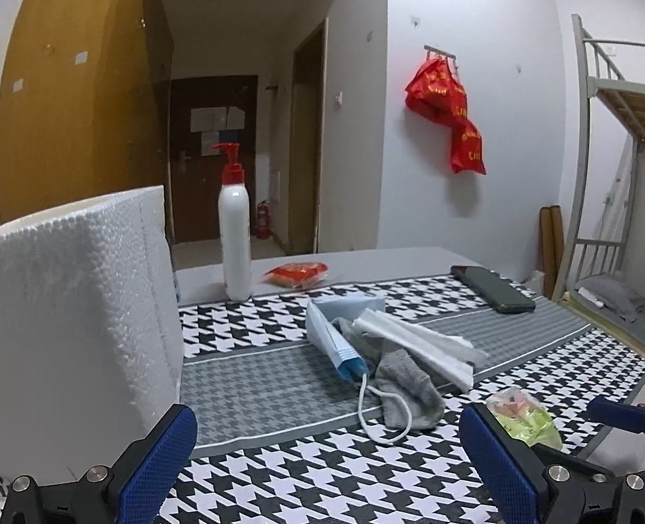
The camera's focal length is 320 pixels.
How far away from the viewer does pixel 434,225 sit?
1.593 metres

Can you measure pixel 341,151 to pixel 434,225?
0.694 metres

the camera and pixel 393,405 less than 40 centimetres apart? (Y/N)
Y

